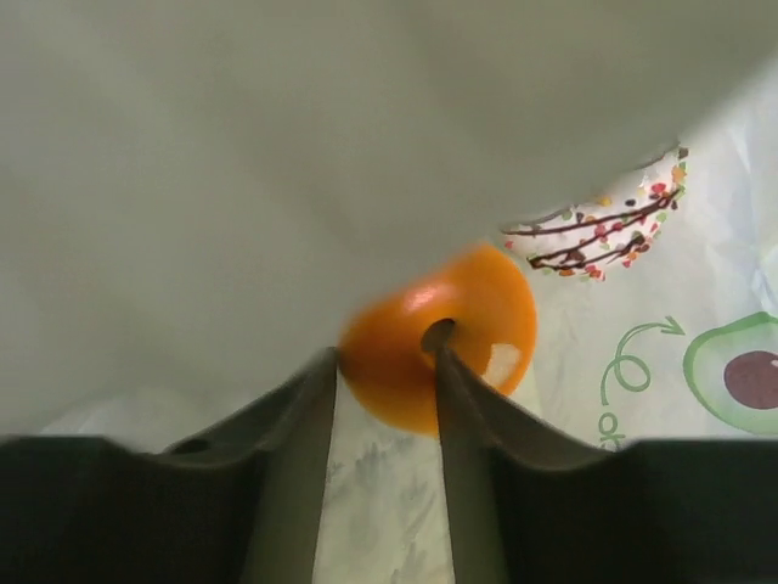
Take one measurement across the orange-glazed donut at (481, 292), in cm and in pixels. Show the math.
True span: about 6.5 cm
Edges: (356, 396), (531, 299)
Span in pixels = sqrt((531 - 356)^2 + (396 - 299)^2) = 200 px
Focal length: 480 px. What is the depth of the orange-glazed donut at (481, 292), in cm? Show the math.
Distance from the camera = focal length * true span / span in pixels = 480 * 6.5 / 200 = 15.6 cm
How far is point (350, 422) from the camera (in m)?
0.180
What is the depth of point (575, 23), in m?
0.177
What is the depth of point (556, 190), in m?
0.186
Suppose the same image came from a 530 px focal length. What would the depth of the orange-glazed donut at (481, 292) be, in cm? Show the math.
Distance from the camera = focal length * true span / span in pixels = 530 * 6.5 / 200 = 17.2 cm
